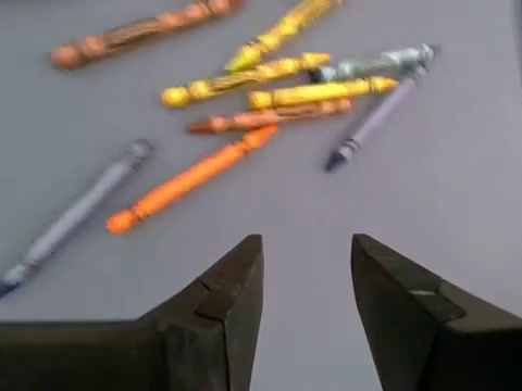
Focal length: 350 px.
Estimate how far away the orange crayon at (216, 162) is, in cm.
16.8
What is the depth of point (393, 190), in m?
0.22
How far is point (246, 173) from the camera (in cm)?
18.3
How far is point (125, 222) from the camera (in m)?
0.16
